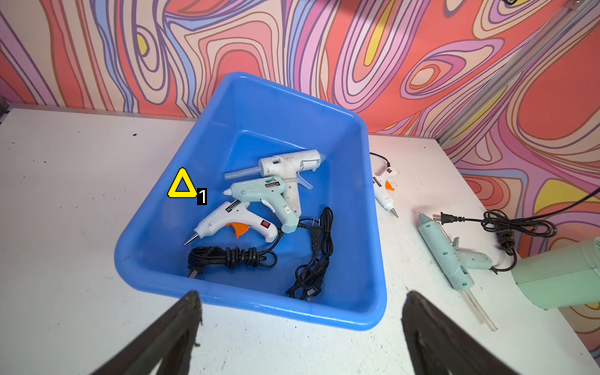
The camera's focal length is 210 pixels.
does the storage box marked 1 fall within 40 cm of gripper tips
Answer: yes
